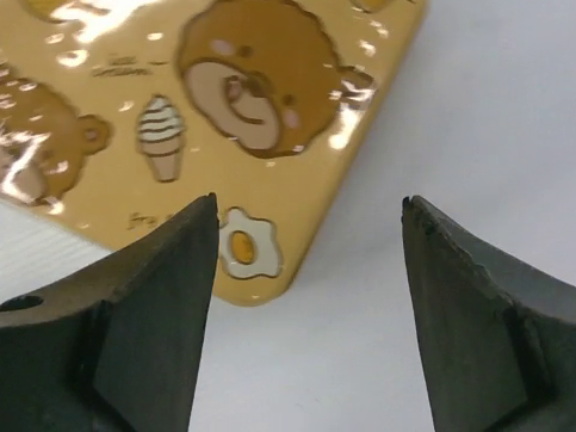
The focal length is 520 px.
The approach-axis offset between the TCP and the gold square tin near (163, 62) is 3.7in.
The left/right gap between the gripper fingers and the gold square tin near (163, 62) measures 2.6in to the left.
